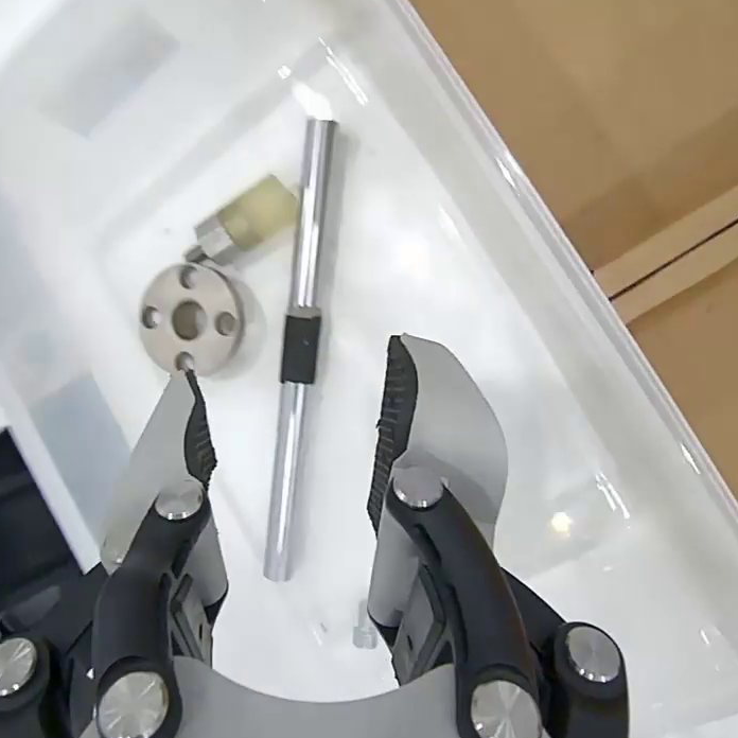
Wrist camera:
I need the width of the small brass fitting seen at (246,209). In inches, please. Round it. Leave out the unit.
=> 1
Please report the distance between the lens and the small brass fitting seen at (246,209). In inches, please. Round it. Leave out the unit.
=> 9
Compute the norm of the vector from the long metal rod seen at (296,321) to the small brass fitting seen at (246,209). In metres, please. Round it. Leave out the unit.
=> 0.06
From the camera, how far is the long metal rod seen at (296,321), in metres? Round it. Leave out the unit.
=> 0.24
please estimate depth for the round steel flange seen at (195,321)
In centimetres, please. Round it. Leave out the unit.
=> 25
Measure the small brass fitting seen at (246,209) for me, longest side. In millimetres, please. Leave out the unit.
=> 63
